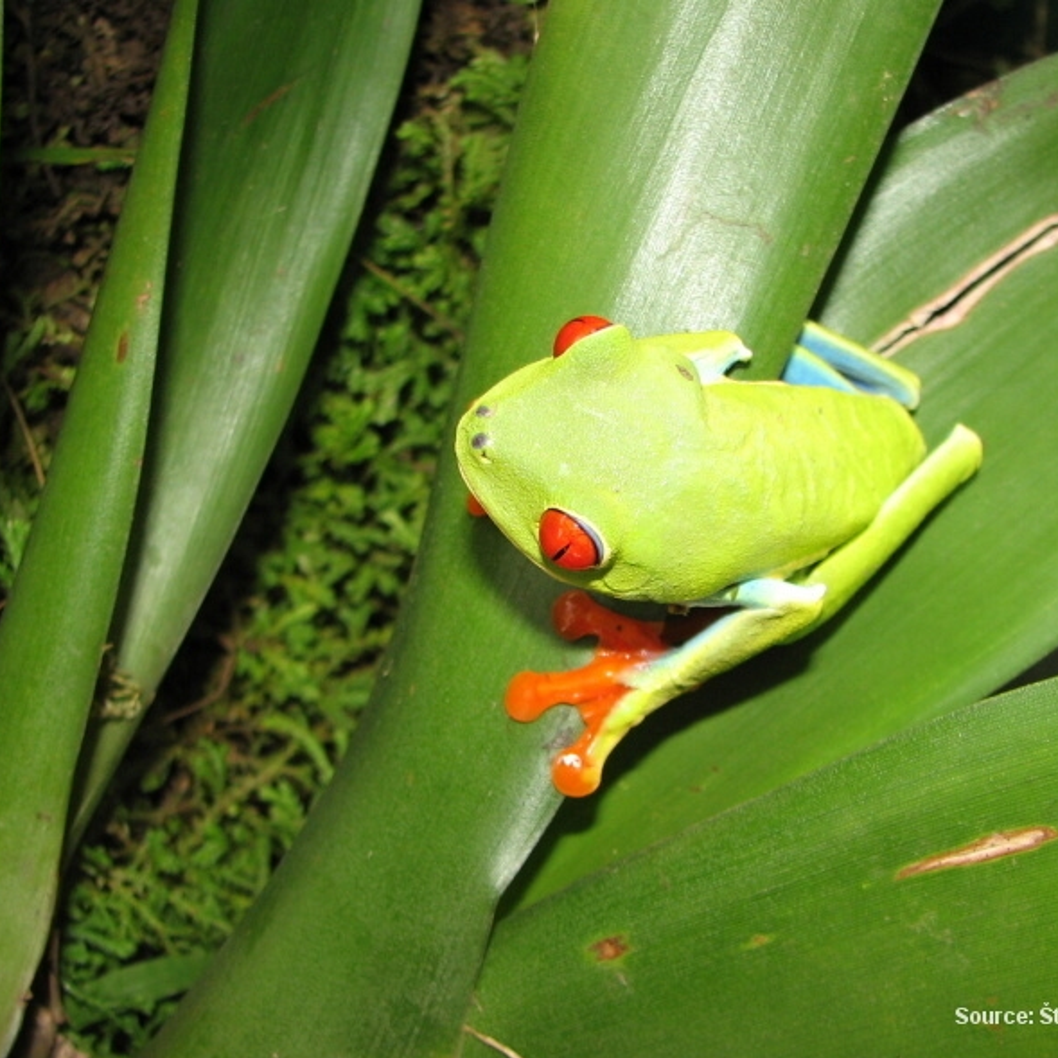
| the red-eyed tree frog at [694, 502] depth estimate (mm) | 151 |
| pixel [936, 376] z distance from camera (mm) | 173 |
| line length the red-eyed tree frog at [694, 502] to pixel [563, 514] (mm) | 15 |
